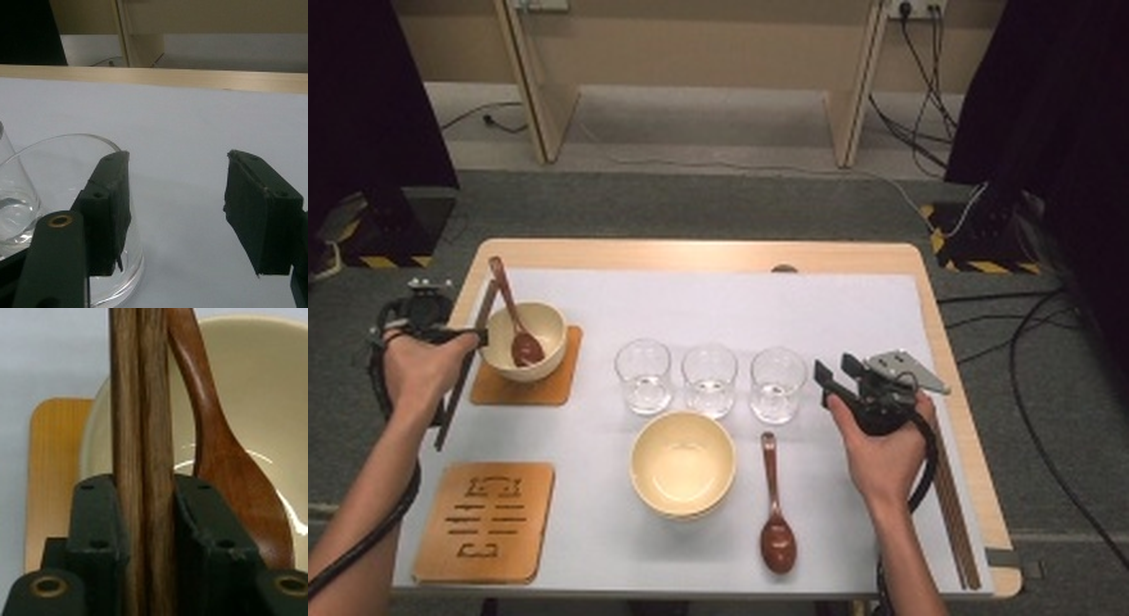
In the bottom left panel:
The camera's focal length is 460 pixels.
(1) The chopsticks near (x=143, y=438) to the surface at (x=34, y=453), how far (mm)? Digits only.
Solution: 113
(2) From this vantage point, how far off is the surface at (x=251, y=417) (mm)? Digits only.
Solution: 191
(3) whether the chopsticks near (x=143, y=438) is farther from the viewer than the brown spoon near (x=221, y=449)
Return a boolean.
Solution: false
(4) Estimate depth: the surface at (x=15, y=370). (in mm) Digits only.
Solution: 217
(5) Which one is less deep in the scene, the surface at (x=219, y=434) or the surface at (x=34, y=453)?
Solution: surface at (x=219, y=434)
